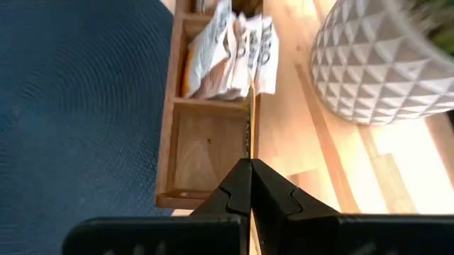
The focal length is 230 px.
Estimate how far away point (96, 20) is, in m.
0.250
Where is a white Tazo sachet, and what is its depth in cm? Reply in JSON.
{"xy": [268, 59], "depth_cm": 16.7}
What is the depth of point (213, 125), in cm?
20.3
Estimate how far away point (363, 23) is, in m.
0.142
